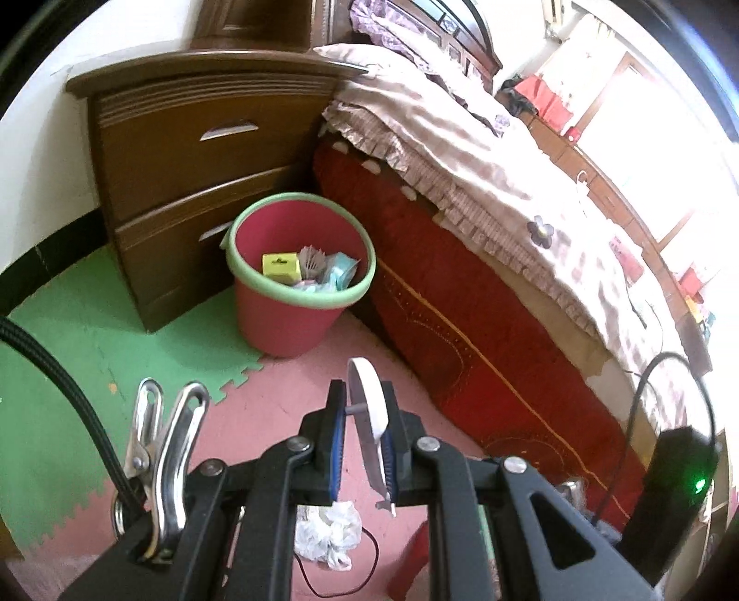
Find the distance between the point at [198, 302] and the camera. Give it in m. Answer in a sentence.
Judging by eye, the point at [198, 302] is 0.563 metres from the camera.
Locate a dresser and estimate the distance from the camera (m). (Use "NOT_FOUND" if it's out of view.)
[185, 152], 0.282 metres
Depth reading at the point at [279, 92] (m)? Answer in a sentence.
The scene depth at the point at [279, 92] is 0.313 metres.
